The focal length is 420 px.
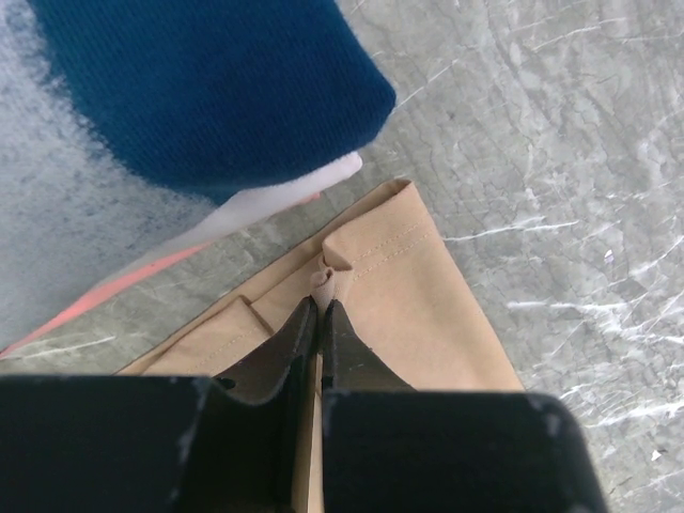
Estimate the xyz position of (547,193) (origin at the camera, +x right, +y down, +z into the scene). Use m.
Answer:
(0.105, -0.033, 0.211)

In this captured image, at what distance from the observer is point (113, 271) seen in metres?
0.069

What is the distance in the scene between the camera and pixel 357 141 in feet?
0.211

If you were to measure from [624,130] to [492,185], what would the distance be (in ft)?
0.257

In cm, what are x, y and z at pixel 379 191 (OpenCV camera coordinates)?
(1.8, -3.0, 18.9)

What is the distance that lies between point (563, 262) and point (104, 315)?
9.02 inches

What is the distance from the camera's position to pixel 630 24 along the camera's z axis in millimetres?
195

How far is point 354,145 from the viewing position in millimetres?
65

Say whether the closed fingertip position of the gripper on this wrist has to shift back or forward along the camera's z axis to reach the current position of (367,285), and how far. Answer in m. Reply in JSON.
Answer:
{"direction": "forward", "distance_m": 0.052}

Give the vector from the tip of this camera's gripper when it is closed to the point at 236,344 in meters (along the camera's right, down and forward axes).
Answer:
(-0.041, 0.021, 0.040)

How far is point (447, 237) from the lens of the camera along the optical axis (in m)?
0.205

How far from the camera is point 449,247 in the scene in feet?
0.678

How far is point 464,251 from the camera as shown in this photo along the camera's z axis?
0.687 feet

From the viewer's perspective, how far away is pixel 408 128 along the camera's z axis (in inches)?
7.24

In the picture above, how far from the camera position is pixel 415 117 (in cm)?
18.3

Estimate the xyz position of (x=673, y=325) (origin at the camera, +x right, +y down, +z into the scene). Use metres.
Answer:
(0.213, 0.042, 0.264)

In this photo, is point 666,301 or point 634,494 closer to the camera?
point 666,301

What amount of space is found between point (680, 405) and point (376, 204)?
0.275 m

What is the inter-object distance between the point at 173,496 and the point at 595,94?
240mm

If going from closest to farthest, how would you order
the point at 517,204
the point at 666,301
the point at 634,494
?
the point at 517,204
the point at 666,301
the point at 634,494

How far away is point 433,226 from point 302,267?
0.064 m

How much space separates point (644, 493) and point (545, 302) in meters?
0.205

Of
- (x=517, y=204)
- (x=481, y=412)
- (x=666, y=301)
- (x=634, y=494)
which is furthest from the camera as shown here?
(x=634, y=494)

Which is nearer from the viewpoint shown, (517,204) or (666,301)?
(517,204)

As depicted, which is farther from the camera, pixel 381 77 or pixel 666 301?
pixel 666 301

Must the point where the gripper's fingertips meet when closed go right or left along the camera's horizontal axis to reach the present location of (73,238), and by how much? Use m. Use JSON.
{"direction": "left", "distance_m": 0.031}

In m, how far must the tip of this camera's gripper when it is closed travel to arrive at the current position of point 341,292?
0.049
